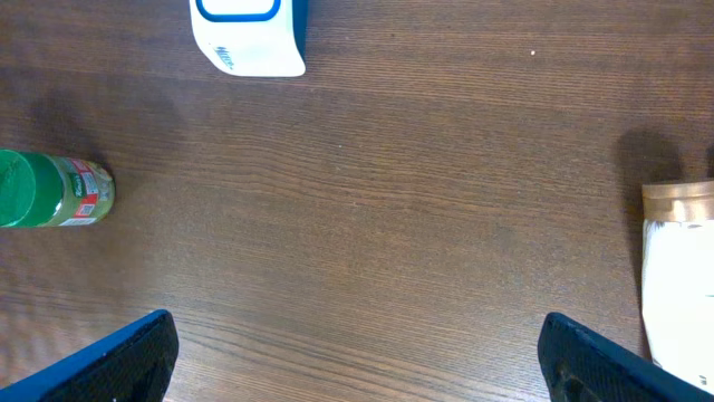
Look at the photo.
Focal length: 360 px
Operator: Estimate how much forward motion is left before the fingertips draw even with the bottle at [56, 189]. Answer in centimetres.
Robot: 21.6 cm.
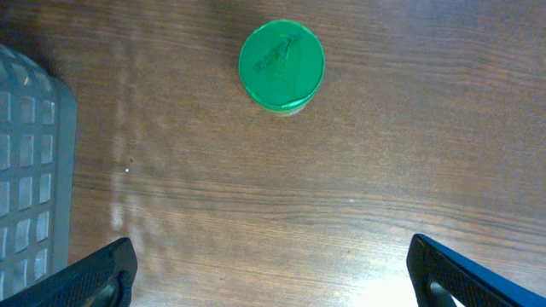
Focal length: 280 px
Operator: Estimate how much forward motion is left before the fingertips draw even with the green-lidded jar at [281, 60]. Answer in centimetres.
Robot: 14.9 cm.
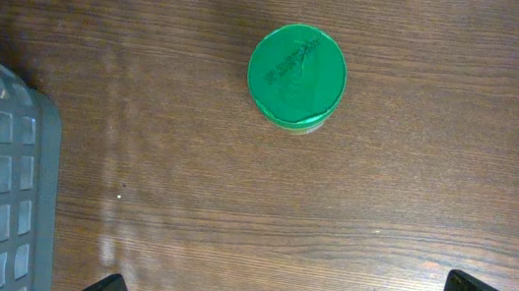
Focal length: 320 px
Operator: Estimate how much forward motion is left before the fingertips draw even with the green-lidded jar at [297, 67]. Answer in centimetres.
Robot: 15.0 cm.
